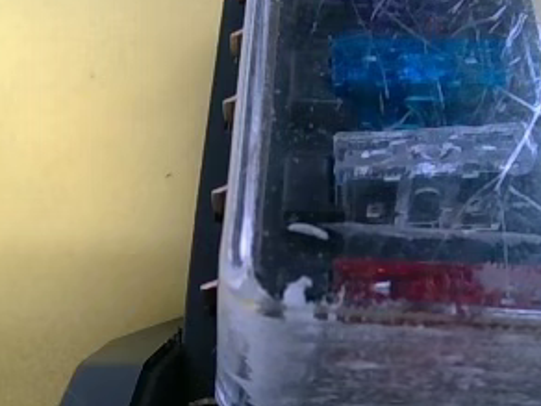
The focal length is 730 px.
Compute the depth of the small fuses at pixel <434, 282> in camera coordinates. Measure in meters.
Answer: Depth: 0.057 m.
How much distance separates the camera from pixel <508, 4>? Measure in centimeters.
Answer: Approximately 8.0 cm.
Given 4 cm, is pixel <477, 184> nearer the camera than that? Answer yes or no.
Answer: no
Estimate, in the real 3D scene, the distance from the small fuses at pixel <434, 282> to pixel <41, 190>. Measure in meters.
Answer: About 0.077 m.
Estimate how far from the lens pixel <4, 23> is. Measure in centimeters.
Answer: Its depth is about 14.1 cm.
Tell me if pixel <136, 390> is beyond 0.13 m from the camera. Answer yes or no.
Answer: no
